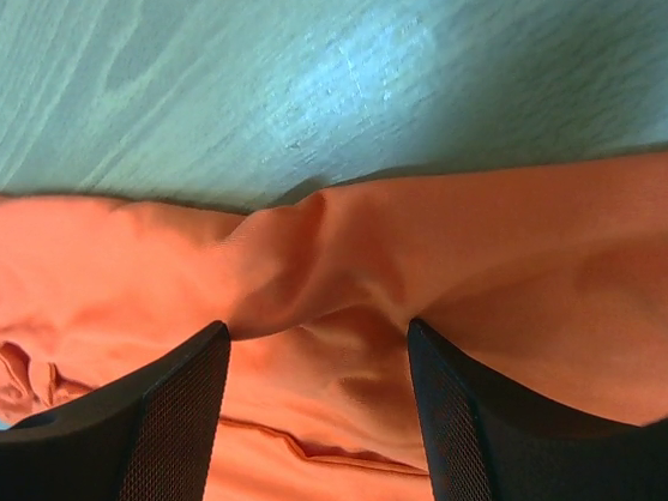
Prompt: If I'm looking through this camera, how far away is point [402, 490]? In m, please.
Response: 0.187 m

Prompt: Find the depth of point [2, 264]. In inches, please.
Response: 9.5 in

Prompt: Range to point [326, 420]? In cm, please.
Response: 18.0 cm

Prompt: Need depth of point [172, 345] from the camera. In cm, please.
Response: 20.0 cm

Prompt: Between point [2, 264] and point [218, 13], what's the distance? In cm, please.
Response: 19.6 cm

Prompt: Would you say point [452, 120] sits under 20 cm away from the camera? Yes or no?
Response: yes

